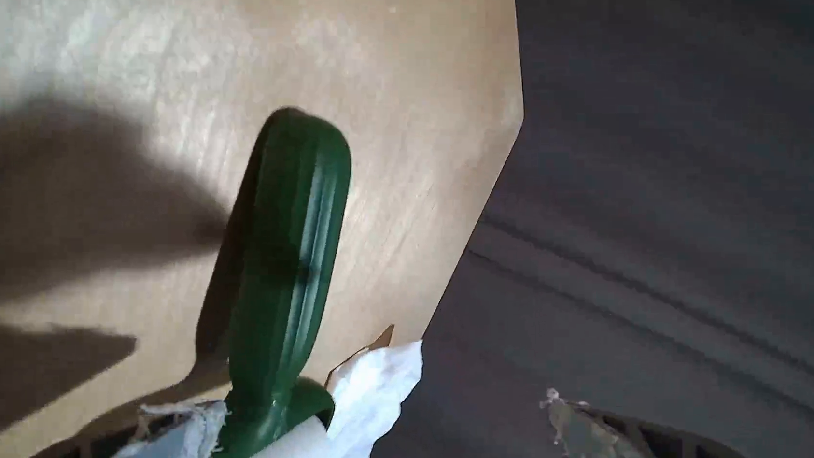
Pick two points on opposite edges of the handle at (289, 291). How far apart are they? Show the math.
Actual span ≈ 10.9 cm
Opposite edges: (272, 441), (311, 116)
Apparent span = √((311 − 272)² + (441 − 116)²) = 327 px
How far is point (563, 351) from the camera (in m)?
1.02
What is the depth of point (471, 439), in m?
1.08
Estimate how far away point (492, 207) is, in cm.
105.7
